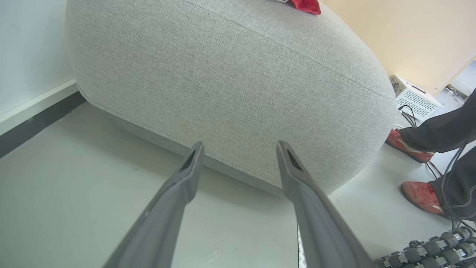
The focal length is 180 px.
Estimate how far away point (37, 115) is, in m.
0.331
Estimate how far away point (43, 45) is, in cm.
29.9
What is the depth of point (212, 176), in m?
0.413
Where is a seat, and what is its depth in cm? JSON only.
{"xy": [230, 85], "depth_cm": 24.1}
